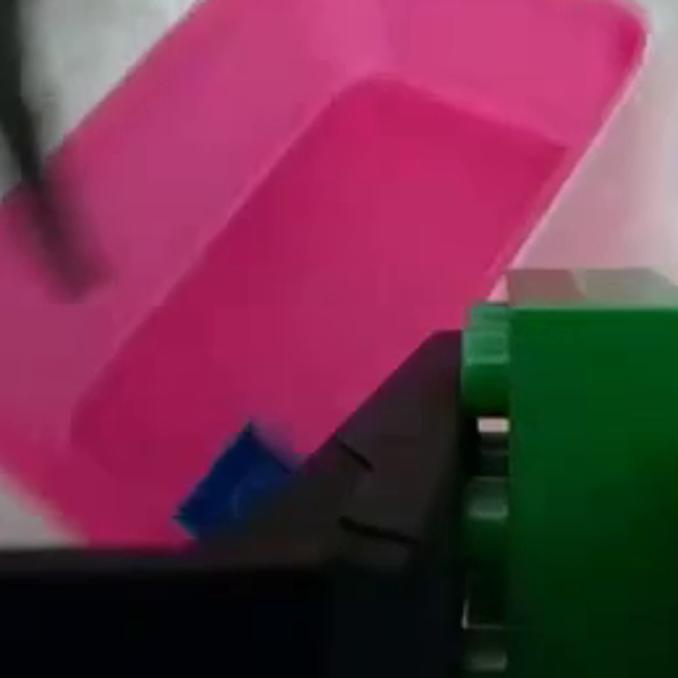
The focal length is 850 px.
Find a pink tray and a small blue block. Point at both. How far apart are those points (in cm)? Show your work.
Pink tray: at (318, 166), depth ≈ 30.4 cm
Small blue block: at (247, 472), depth ≈ 22.3 cm
Offset in the image plane ≈ 8.7 cm
Depth offset = 30.4 − 22.3 = 8.1 cm
Distance = √(offset in the image plane² + depth offset²) = √(8.7² + 8.1²) = 11.9 cm
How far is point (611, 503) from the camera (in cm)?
7.9
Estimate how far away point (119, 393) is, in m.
0.267
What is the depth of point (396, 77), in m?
0.317
